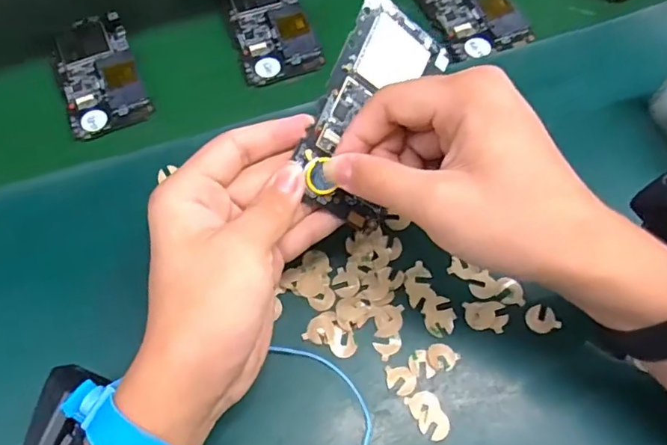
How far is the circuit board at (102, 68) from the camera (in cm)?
42.9
